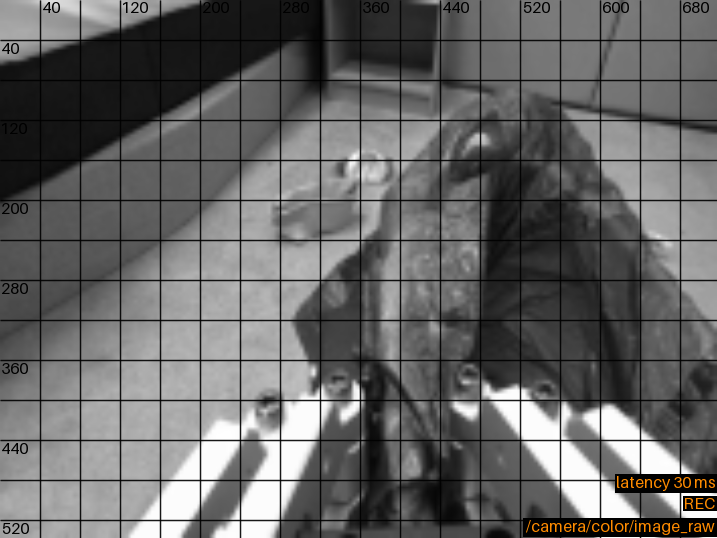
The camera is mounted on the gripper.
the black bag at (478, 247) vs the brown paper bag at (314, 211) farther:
the brown paper bag
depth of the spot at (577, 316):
20 centimeters
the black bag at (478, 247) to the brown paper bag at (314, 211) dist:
62 centimeters
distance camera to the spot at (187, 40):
70 centimeters
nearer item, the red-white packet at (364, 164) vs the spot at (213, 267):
the spot at (213, 267)
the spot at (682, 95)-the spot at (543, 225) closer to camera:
the spot at (543, 225)
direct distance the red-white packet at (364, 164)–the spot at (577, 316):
69 centimeters
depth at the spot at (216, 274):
66 centimeters
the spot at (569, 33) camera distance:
119 centimeters
